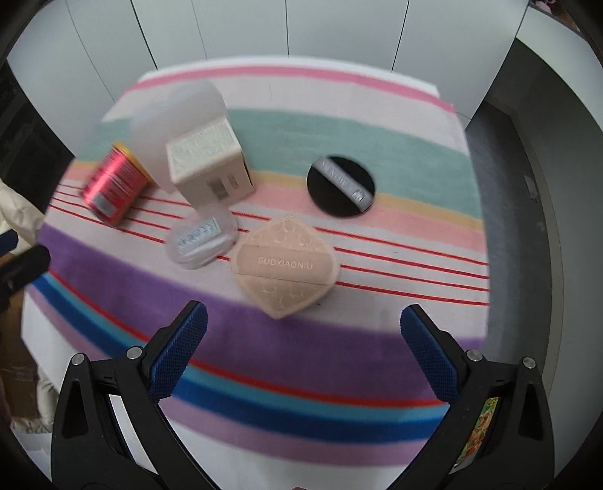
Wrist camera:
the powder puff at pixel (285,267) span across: 60 mm
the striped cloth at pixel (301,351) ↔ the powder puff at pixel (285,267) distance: 57 mm
